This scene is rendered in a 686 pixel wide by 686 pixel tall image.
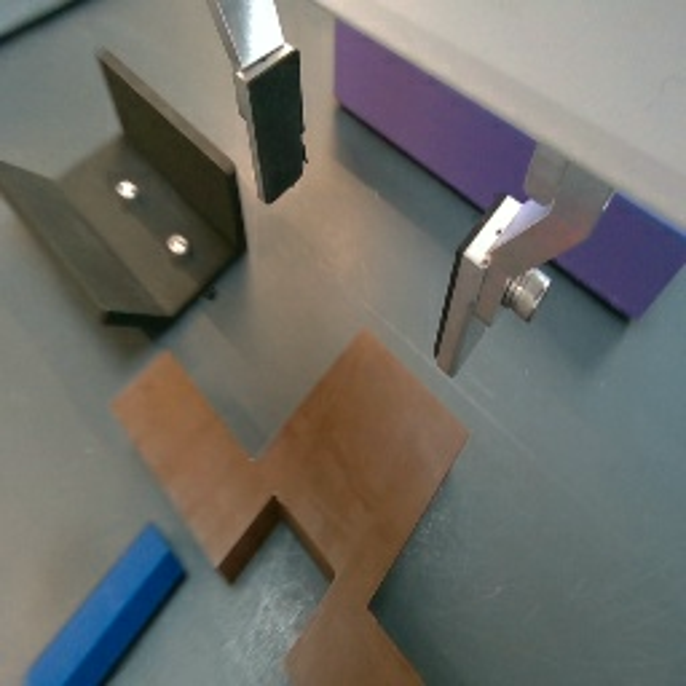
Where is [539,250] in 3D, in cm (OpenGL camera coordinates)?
(4.8, 1.6, -9.8)

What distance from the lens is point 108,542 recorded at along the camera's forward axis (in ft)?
0.602

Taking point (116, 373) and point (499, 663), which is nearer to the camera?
point (499, 663)

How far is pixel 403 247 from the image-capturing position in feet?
0.855

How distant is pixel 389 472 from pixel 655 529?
0.437ft

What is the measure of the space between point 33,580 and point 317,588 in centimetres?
12.1

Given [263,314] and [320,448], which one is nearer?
[320,448]

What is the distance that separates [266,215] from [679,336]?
0.252 meters

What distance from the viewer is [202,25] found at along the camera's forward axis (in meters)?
0.355

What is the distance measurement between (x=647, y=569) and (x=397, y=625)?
0.381 ft

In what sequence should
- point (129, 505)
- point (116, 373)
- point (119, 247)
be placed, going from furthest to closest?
point (119, 247) > point (116, 373) > point (129, 505)

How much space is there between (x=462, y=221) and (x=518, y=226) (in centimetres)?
17.9

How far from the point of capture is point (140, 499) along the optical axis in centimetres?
19.2

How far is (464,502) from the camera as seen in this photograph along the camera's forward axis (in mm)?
197

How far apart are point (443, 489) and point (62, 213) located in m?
0.236

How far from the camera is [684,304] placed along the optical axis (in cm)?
25.1

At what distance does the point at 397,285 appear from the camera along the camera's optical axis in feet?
0.815

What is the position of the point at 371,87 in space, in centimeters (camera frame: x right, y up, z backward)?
(2.4, 13.1, -28.5)

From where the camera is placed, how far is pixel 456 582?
0.182 metres

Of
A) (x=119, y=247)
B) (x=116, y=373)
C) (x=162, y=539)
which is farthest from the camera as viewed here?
(x=119, y=247)

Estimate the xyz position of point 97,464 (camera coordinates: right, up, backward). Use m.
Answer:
(-0.113, -0.044, -0.198)

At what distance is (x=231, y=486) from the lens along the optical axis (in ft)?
0.545

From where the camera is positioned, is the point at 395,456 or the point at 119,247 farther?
the point at 119,247
